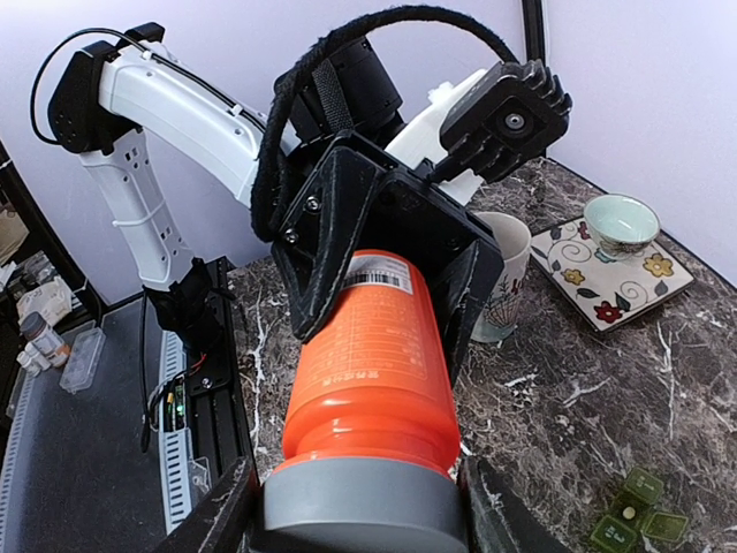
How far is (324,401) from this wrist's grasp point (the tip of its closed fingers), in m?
0.023

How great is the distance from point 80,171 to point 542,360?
756 millimetres

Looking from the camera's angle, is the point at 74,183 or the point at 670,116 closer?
the point at 670,116

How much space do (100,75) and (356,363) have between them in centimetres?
32.2

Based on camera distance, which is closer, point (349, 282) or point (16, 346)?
point (349, 282)

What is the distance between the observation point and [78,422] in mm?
488

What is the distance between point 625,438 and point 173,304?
21.69 inches

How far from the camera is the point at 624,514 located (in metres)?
0.266

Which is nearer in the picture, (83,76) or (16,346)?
(83,76)

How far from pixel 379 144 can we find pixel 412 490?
20.9 centimetres

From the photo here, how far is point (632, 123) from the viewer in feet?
1.745

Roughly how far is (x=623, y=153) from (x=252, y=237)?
0.718 metres

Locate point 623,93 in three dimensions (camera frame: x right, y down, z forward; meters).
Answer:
(0.458, -0.317, 0.523)

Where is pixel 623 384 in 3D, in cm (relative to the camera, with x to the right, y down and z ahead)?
(30.6, 12.2, 37.2)

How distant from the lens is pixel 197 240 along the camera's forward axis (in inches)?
27.74

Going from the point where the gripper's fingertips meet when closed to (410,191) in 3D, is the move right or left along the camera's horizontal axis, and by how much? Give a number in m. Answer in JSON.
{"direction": "right", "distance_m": 0.023}

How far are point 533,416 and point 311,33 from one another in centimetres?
62.8

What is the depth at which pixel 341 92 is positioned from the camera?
221 mm

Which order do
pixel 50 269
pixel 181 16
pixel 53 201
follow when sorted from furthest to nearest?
1. pixel 50 269
2. pixel 53 201
3. pixel 181 16

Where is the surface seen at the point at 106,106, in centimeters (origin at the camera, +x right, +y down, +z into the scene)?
(-21.9, -14.9, 27.4)

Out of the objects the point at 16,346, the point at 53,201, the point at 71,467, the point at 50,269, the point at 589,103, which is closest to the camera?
the point at 71,467

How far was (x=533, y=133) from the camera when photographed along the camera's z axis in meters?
0.138

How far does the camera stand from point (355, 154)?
0.161 m

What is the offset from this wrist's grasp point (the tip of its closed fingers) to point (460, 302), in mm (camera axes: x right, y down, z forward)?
(42, -42, 68)

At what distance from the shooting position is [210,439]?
1.431 feet

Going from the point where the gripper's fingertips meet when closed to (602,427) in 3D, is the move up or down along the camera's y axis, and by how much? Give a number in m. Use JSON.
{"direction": "down", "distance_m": 0.108}

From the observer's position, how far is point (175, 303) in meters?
0.460
